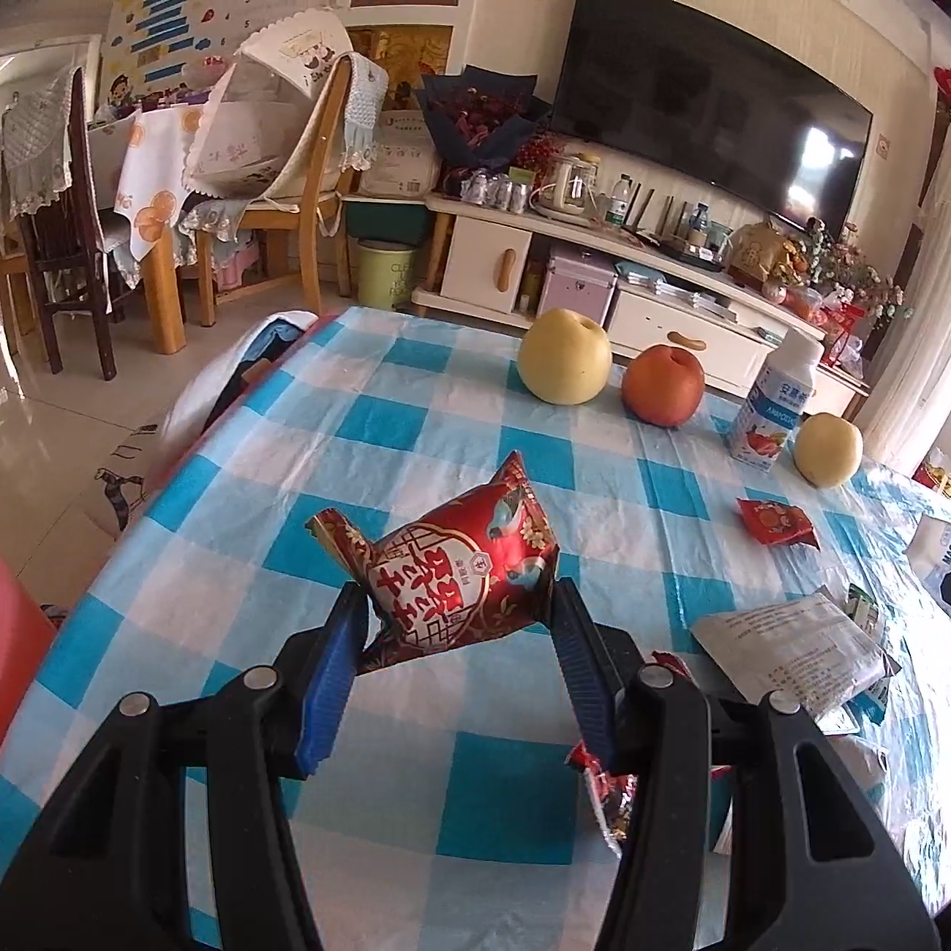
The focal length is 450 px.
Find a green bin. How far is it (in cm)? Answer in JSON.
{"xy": [385, 274], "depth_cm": 142.1}
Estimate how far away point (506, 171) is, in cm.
123.2
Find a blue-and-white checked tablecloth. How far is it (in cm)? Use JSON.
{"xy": [391, 409], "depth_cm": 32.9}
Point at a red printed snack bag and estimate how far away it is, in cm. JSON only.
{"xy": [465, 563], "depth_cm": 11.2}
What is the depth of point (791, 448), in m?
0.406
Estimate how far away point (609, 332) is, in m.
1.344
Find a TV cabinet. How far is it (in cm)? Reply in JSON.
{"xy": [655, 325], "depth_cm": 129.7}
